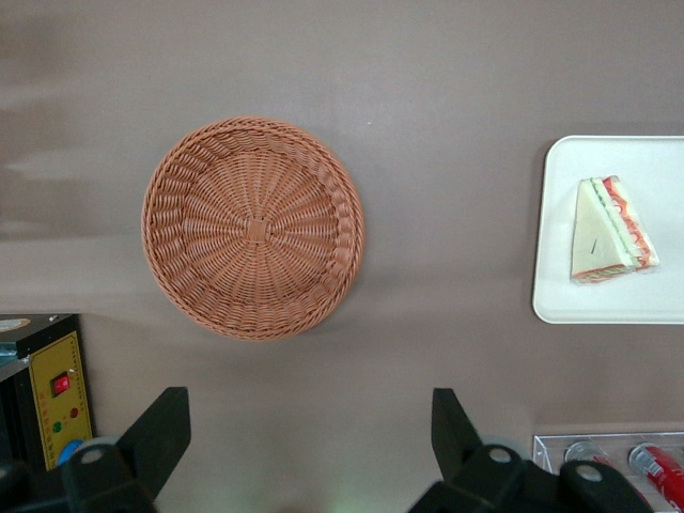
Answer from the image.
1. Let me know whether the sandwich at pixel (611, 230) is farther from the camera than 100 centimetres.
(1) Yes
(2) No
(2)
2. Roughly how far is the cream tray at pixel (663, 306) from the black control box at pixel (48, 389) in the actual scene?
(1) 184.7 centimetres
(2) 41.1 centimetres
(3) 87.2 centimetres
(3)
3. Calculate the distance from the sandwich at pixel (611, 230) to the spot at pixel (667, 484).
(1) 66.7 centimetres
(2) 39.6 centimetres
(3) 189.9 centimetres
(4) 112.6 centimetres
(2)
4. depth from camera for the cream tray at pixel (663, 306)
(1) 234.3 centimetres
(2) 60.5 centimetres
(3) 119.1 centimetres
(2)
